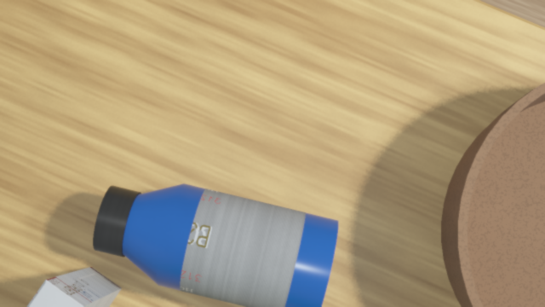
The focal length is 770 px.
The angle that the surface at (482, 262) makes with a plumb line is 90°.
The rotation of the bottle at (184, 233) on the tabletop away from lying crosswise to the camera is 13°.
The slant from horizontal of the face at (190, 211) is 31°.
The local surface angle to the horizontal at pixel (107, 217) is 5°.
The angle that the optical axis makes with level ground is 85°.
